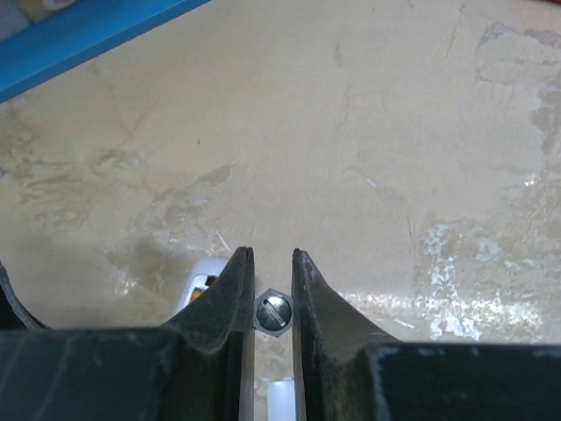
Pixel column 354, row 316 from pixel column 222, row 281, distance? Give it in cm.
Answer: ~4 cm.
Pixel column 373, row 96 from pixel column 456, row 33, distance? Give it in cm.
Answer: ~9 cm.
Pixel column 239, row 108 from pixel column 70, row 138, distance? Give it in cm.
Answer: ~15 cm.
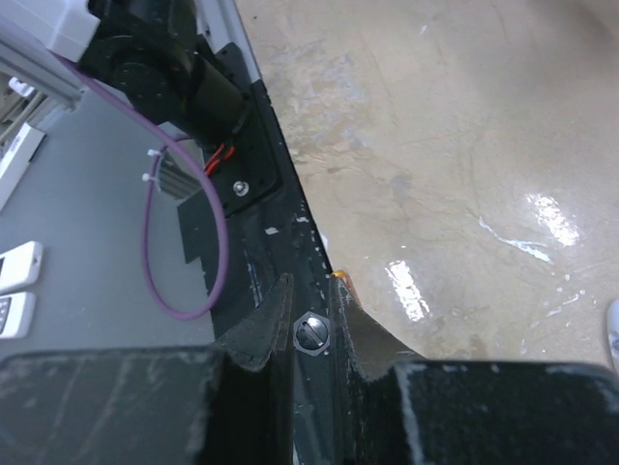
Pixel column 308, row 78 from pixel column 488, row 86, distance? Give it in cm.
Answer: ~16 cm.
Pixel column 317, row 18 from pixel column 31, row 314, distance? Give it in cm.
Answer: ~46 cm.
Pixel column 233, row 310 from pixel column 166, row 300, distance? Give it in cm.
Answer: ~9 cm.
